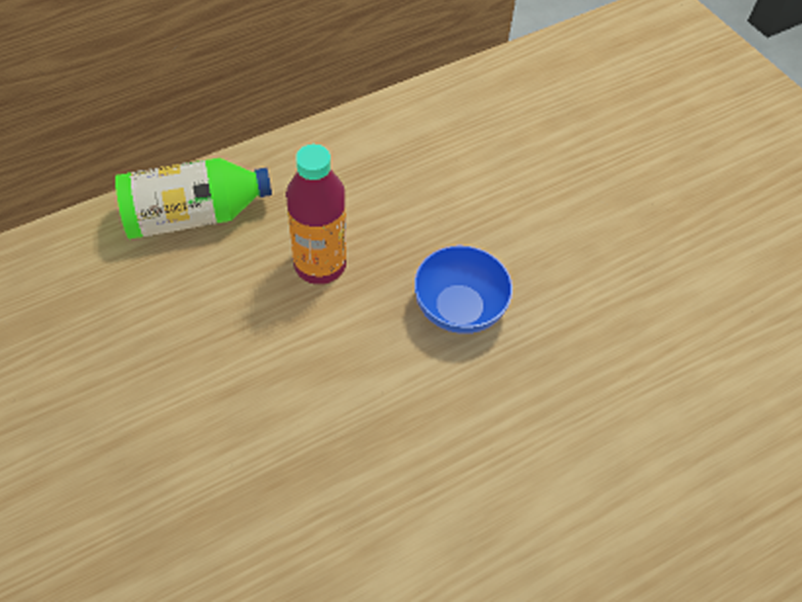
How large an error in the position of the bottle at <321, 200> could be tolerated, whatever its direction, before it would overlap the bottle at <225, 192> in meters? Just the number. 0.055
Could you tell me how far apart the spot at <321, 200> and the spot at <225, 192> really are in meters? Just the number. 0.138
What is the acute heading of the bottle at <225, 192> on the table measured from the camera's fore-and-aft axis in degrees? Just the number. 72
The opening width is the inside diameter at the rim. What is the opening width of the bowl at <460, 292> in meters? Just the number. 0.089
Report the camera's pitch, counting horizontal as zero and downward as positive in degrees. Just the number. 58
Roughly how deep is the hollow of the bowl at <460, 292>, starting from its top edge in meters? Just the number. 0.035
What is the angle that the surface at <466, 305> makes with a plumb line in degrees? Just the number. 90
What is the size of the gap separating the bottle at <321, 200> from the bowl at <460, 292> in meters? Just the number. 0.075
